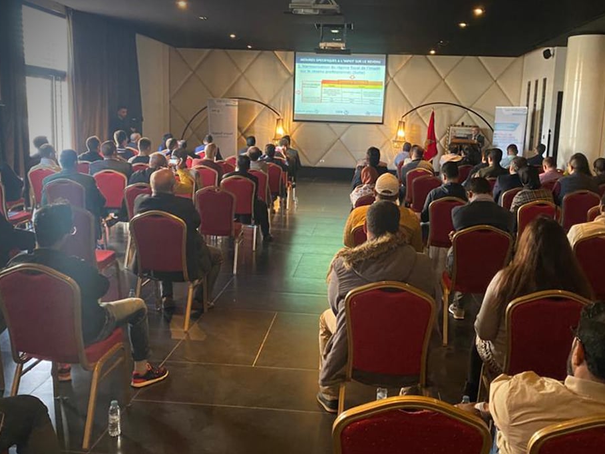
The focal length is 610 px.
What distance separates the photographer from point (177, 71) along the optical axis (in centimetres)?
1705

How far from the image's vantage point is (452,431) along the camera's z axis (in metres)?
1.66

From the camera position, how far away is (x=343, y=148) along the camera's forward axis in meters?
17.0

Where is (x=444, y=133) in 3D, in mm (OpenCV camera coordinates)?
(3908, -2564, 16545)

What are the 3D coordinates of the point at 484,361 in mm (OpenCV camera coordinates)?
(967, 715, 3197)

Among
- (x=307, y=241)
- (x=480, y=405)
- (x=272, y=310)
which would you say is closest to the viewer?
(x=480, y=405)

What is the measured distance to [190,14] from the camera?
35.9 feet

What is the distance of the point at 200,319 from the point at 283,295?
3.26ft

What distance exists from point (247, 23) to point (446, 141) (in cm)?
707

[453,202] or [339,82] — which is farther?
[339,82]

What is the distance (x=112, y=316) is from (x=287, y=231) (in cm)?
556

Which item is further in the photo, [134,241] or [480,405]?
[134,241]

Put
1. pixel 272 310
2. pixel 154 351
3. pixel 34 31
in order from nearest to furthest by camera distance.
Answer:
pixel 154 351, pixel 272 310, pixel 34 31

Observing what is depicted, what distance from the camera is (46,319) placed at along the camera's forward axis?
9.92ft

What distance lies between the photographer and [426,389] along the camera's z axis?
3647mm

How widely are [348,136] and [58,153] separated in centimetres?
813

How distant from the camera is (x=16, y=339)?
10.3 ft

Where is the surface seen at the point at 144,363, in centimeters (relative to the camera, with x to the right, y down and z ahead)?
(-99, 86, 381)

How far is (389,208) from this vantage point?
10.5 feet

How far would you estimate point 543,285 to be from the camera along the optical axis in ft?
9.42

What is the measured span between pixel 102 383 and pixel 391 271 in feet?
6.54

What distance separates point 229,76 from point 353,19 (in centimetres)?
682
